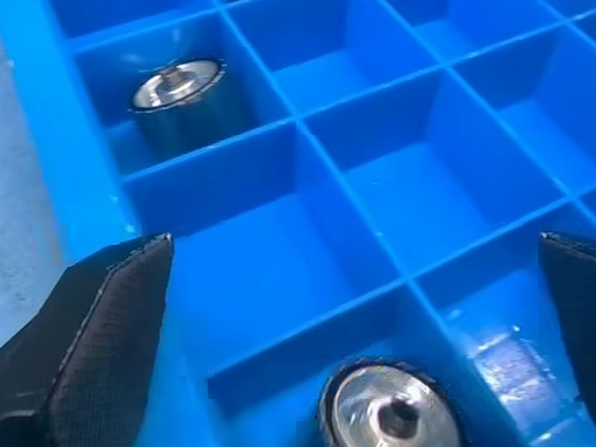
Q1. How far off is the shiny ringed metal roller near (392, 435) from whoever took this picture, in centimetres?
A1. 10.9 centimetres.

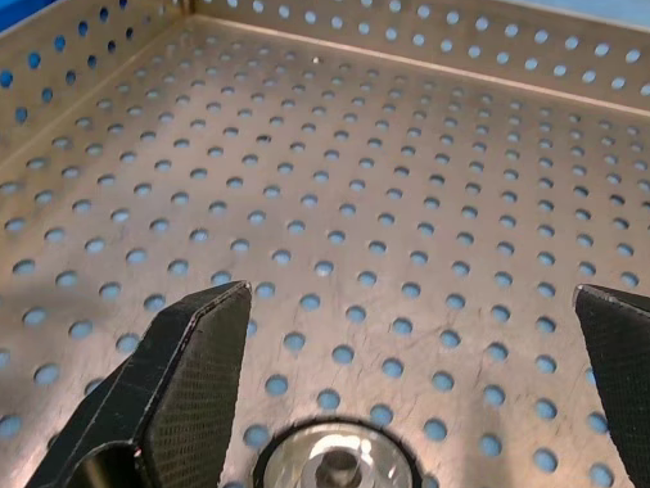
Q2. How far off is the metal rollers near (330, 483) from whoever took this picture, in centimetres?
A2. 10.1 centimetres.

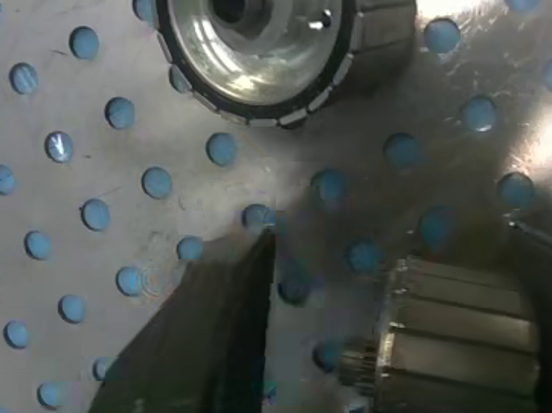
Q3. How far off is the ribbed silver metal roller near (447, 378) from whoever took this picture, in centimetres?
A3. 8.8 centimetres.

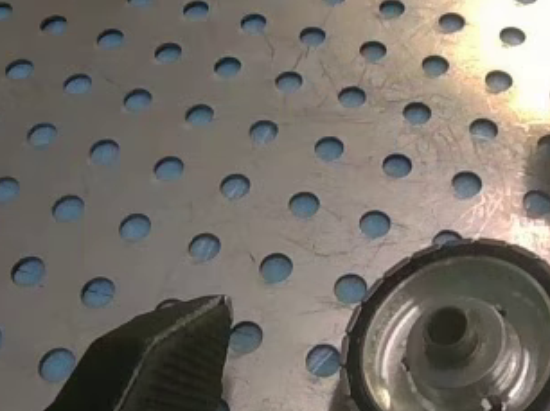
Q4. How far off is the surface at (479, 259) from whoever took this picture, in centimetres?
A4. 11.1 centimetres.

